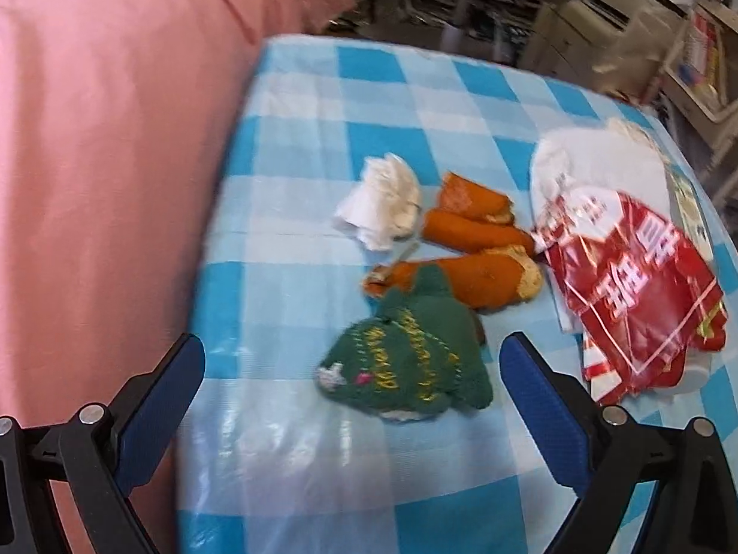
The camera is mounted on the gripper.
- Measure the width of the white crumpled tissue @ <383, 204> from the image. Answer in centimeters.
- 4 centimeters
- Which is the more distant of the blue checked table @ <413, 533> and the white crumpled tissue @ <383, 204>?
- the white crumpled tissue
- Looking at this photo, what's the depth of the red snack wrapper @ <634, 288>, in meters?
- 0.15 meters
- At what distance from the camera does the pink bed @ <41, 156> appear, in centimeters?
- 13 centimeters
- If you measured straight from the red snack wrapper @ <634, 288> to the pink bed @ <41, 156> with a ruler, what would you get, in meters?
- 0.30 meters
